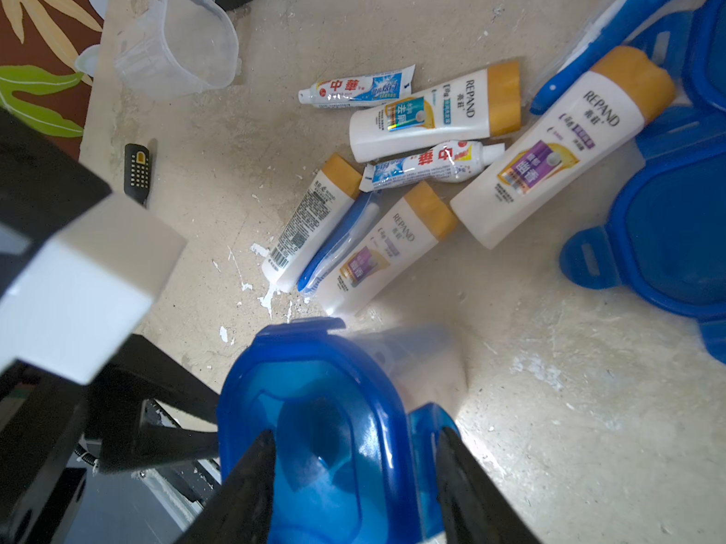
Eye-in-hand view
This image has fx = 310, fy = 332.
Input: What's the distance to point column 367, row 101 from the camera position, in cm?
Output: 25.5 centimetres
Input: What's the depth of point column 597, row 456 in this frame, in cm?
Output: 18.9 centimetres
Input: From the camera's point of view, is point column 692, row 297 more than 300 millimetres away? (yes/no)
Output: no
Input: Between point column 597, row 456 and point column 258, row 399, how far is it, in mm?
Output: 200 millimetres
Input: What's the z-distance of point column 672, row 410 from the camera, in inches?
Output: 6.9 inches
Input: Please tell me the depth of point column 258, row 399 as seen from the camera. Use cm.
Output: 11.4 centimetres
